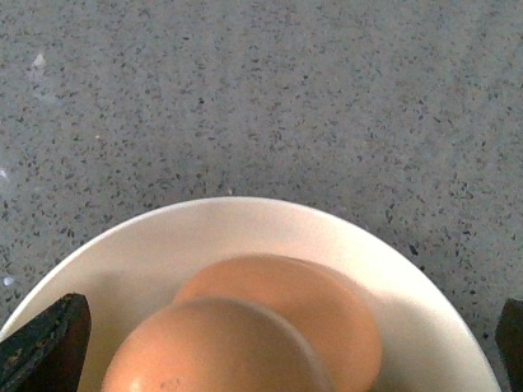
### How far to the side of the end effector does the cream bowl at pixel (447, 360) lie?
4 cm right

